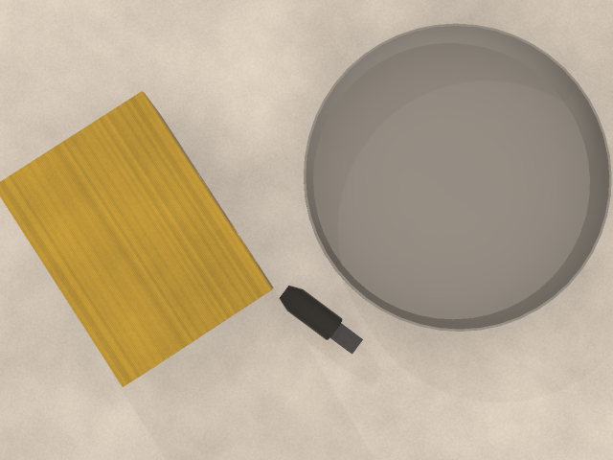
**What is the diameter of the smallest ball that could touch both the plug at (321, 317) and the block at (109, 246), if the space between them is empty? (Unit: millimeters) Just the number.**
4

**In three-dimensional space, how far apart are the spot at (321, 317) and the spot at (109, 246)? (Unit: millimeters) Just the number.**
97

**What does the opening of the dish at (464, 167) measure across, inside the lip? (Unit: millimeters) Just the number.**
130

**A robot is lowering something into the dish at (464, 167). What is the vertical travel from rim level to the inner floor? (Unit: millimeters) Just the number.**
15

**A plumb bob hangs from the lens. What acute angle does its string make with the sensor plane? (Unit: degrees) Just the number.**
87

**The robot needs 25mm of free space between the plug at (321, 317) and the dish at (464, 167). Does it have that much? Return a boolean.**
False

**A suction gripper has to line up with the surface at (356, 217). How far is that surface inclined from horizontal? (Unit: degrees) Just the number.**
0

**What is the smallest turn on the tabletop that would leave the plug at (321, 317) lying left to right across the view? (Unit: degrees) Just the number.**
37

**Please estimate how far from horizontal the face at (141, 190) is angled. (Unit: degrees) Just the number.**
0

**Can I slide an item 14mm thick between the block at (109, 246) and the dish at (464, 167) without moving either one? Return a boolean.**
True

